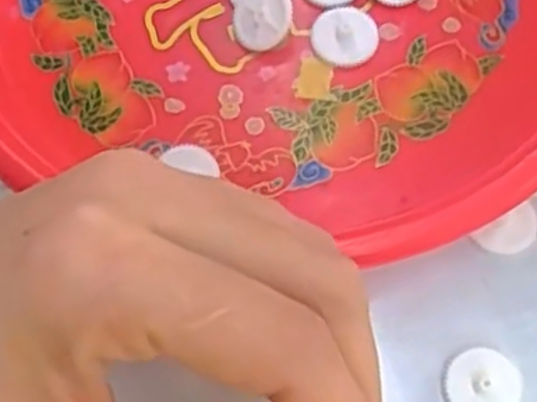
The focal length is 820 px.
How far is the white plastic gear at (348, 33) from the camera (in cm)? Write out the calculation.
Edge pixels: (310, 37), (379, 37)
Real size ≈ 2.3 cm
Apparent size = 379 - 310 = 69 px
Depth = focal length × real size / apparent size = 820 × 2.3 / 69 = 27.3 cm
